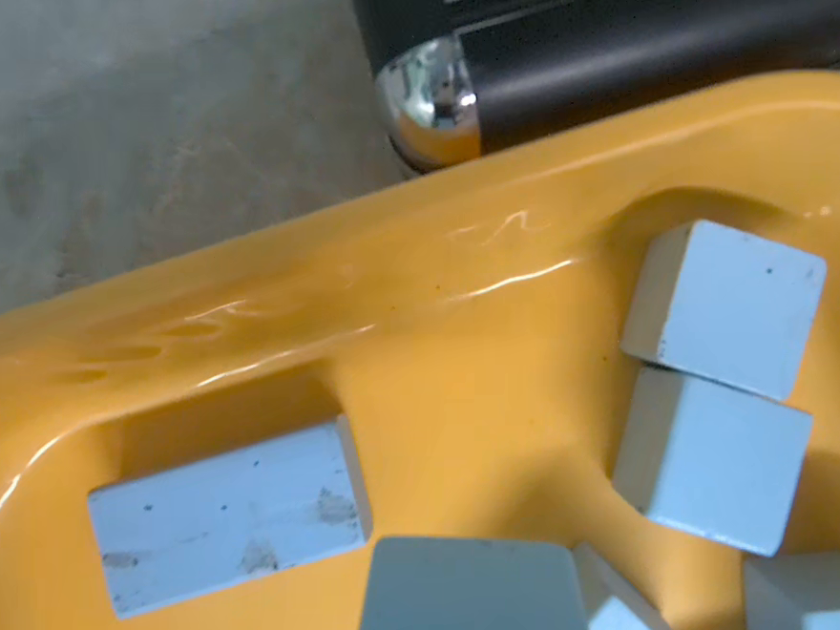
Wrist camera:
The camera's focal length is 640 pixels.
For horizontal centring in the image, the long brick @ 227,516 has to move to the right.
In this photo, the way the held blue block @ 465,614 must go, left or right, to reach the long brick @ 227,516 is left.
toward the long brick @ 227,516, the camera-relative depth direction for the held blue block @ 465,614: farther
